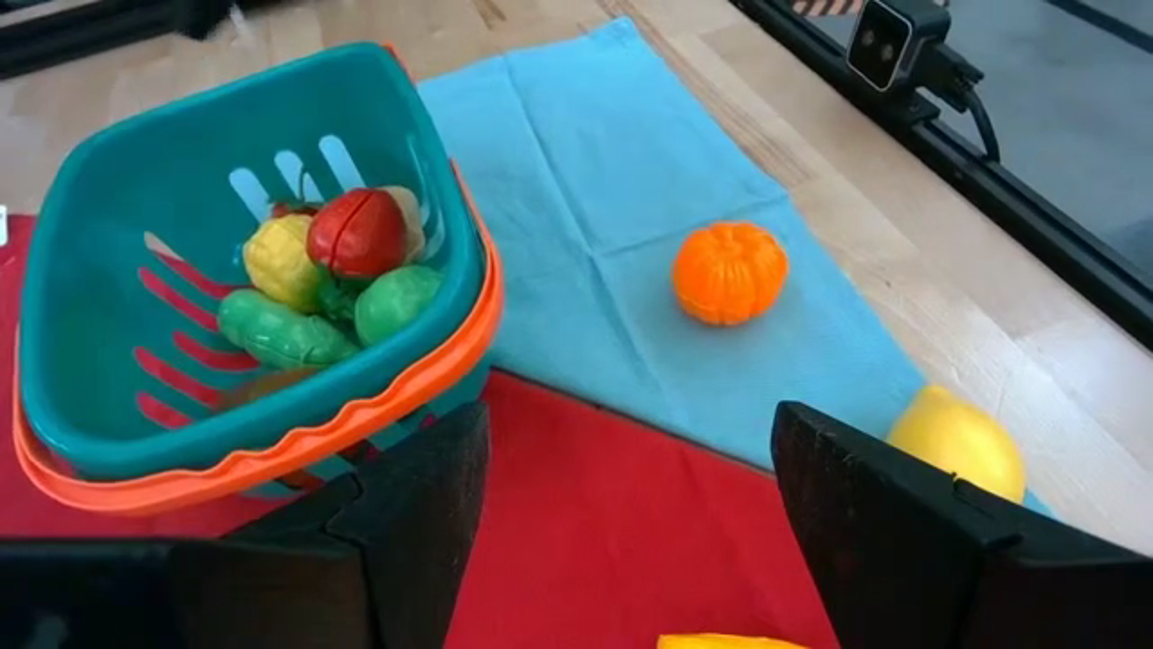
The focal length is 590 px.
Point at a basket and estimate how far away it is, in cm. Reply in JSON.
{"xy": [317, 127], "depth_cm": 33.6}
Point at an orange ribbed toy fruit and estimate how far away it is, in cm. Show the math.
Pixel: (730, 267)
Endpoints: (681, 248), (778, 297)
Size in pixels = √((778 - 681)² + (297 - 248)²) = 109 px
True size ≈ 4.9 cm
Distance from the camera = focal length · true size / size in pixels = 590 · 4.9 / 109 = 26.5 cm
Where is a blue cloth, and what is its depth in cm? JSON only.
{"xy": [602, 164], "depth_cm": 37.0}
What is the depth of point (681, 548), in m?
0.23
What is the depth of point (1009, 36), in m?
1.81
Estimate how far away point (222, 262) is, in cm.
33.8
